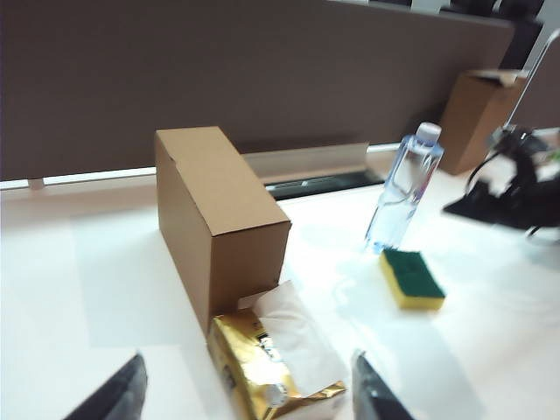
Q: How much approach distance remains between the fingertips and the tissue pack at (257, 380)?
A: 20.0 centimetres
Q: I'm the arm. In my wrist camera, how far is the tissue pack at (257, 380) above or below where I'm pointing?
A: 25.9 centimetres down
